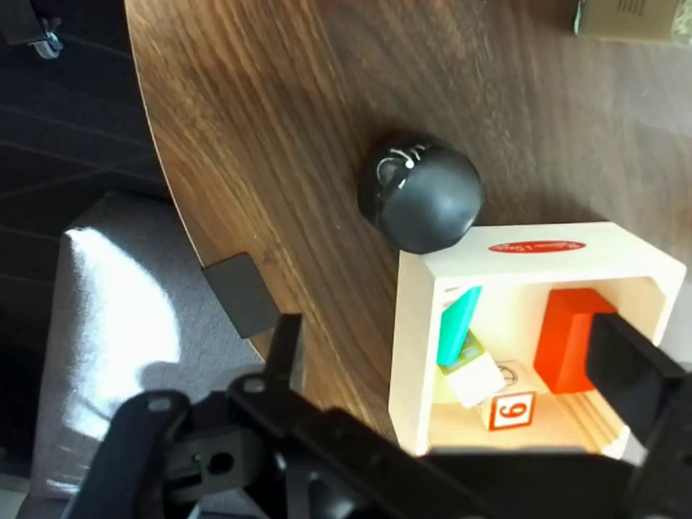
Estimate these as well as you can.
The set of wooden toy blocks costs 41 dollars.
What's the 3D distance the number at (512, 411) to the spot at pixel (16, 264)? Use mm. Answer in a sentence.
The estimated distance from the spot at pixel (16, 264) to the number at (512, 411) is 1311 millimeters.
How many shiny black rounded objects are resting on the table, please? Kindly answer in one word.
One
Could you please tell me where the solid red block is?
The solid red block is inside the pale wooden box.
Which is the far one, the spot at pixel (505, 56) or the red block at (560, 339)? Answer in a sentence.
Ranking the spot at pixel (505, 56) and the red block at (560, 339) by depth, the farther comes out as the red block at (560, 339).
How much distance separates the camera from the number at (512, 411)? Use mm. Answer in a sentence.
The distance between the lens and the number at (512, 411) is 313 millimeters.
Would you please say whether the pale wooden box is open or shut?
It is open
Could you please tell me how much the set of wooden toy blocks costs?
41 dollars
